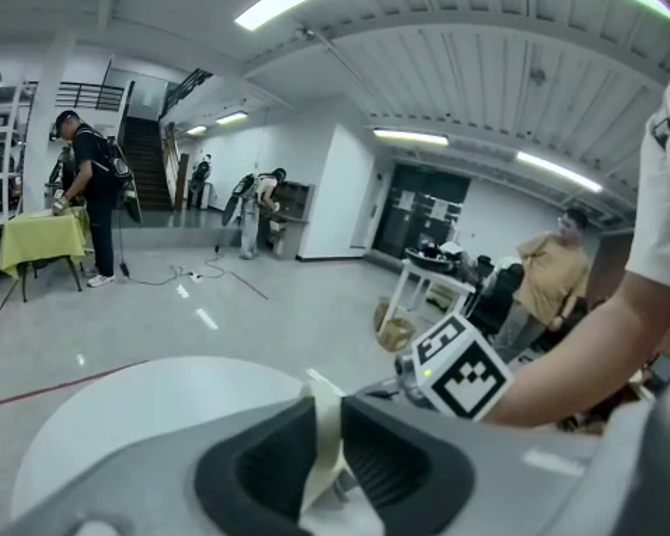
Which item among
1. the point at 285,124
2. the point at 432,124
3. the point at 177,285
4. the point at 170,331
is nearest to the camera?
the point at 170,331

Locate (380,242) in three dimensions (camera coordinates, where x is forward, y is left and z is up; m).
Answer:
(5.896, -1.273, 0.736)

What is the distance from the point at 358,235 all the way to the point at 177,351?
4597mm

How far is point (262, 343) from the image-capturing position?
1.42 meters

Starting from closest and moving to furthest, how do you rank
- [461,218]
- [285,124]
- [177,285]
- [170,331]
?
[170,331] → [177,285] → [285,124] → [461,218]

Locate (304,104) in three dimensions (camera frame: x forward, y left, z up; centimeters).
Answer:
(348.6, 51.5, 307.2)

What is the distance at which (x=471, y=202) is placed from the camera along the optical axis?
4.53m

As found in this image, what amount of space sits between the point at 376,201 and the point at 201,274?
173.35 inches

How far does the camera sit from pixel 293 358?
53.82 inches

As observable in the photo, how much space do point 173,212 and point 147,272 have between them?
105.30 inches

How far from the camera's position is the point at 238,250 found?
3.37m

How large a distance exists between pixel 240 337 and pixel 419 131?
403.0cm

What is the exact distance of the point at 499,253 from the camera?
421.2 centimetres

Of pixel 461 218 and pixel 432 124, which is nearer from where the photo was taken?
pixel 432 124

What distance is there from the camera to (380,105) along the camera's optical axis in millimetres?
3204

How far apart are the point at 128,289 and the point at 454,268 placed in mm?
2832

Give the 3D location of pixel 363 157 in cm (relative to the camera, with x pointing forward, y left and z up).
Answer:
(418.0, -60.0, 227.6)

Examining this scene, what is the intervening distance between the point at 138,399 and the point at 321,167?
3.77 m

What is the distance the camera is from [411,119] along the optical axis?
3291mm

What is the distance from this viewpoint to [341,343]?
1.72 m

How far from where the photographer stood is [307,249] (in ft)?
12.55

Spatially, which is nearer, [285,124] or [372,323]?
[372,323]
